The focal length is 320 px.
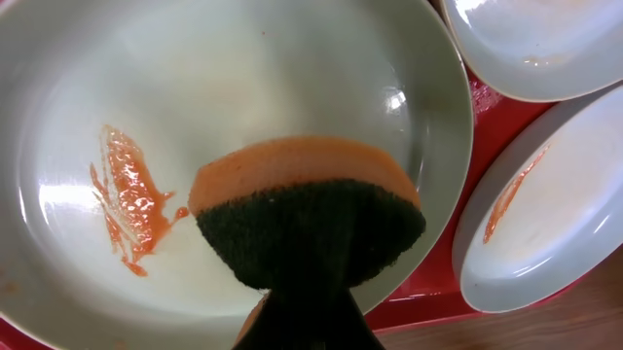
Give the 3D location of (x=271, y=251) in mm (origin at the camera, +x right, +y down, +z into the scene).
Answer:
(-9, 17, 71)

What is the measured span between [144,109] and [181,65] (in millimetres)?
20

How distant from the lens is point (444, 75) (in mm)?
124

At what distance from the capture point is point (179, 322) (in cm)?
16.1

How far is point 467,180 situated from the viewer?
181 millimetres

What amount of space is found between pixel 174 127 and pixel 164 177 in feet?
0.069

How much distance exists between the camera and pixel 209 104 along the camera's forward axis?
0.111 metres

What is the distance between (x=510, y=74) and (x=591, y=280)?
1.096 ft

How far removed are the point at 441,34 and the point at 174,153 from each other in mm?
106

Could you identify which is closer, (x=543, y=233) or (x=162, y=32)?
(x=162, y=32)

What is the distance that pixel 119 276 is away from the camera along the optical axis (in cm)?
13.7

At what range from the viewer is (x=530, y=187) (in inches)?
8.03

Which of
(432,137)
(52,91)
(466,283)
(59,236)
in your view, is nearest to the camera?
(52,91)

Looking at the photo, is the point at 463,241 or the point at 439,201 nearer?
the point at 439,201

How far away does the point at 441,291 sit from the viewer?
0.775ft

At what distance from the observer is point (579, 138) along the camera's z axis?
0.193 metres

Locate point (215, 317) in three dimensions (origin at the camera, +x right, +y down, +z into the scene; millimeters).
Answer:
(-52, 76, 169)

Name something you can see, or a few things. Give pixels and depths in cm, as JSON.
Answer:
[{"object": "sponge", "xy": [307, 210], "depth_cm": 6.8}]
